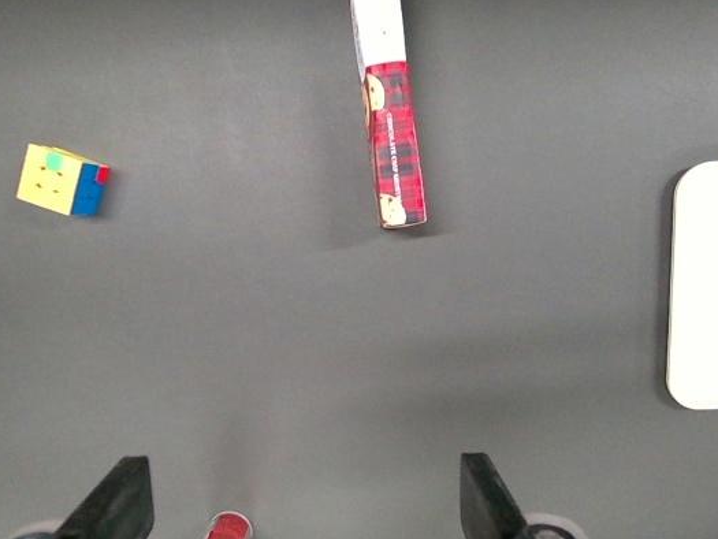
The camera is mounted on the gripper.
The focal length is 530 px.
Tell me the distance from the viewpoint to point [565, 282]. Report lengths in centimetres.
About 59.2cm from the camera.
Can you tell how far point [322, 62] is from the camera? Report lengths in centimetres.
Its depth is about 56.2cm.
Along the viewing direction, how far away is point [594, 521]? Report lengths in centimetres.
Looks like 62.7cm.
Camera-to-point [676, 260] range? Report lengths in centimetres.
Roughly 58.8cm.
